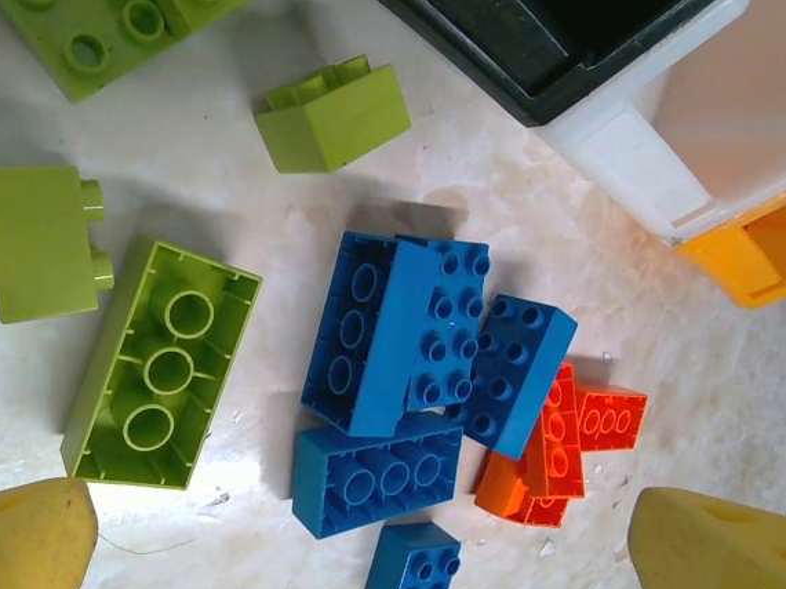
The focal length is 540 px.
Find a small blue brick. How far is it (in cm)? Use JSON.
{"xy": [415, 563], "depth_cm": 22.0}
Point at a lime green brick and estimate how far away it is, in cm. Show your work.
Location: (47, 269)
Edge pixels: (33, 167), (57, 314)
Apparent size = √((57 − 33)² + (314 − 167)²) = 149 px
Actual size ≈ 3.1 cm
Distance = focal length × actual size / apparent size = 540 × 3.1 / 149 = 11.2 cm
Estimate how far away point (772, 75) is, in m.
0.241
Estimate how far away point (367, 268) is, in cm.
18.2
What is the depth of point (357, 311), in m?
0.179
